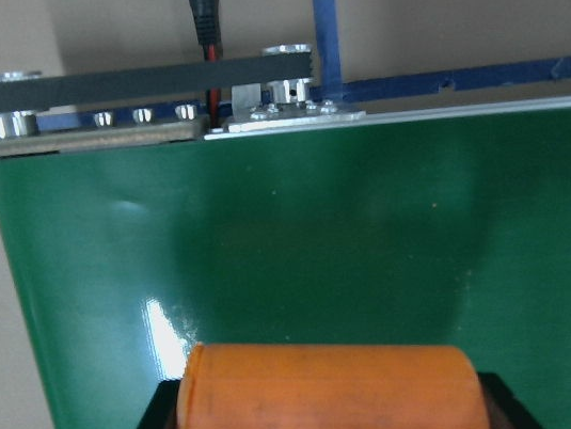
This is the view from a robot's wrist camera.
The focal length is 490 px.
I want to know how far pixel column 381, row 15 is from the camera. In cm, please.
22.3 cm
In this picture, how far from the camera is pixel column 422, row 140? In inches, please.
6.6 in
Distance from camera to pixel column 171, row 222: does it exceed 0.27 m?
No
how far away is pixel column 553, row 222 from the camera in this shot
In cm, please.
17.7 cm
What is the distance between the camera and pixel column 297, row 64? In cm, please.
18.9 cm
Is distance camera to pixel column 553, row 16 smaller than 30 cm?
Yes
